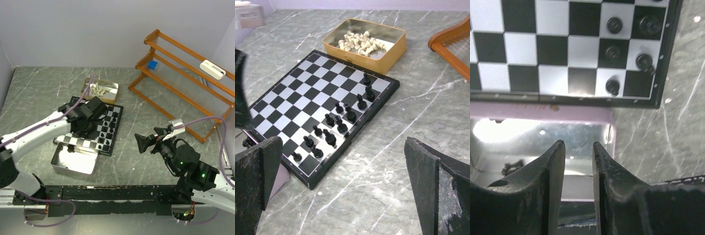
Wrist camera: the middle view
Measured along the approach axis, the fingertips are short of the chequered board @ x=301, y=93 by 28.5 centimetres.
